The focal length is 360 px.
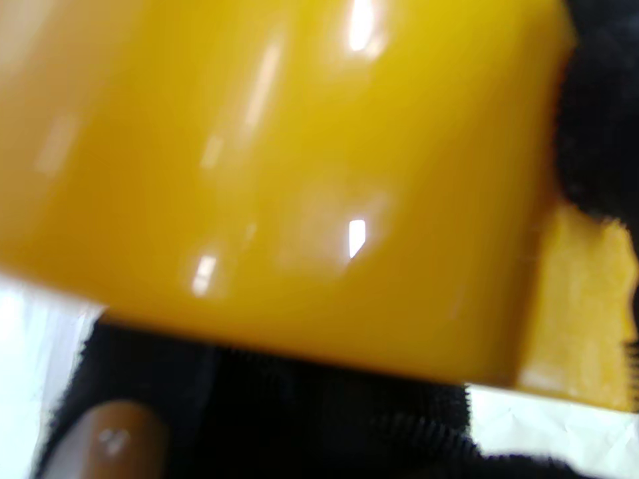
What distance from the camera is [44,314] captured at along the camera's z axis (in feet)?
0.858

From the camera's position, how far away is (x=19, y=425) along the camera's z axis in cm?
32.2

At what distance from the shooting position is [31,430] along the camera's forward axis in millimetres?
365

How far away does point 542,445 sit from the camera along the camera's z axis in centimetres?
64.6

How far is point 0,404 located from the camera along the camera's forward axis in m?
0.258

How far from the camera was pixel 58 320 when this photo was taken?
11.57 inches

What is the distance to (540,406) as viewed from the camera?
0.636 metres

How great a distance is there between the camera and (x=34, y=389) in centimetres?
31.6
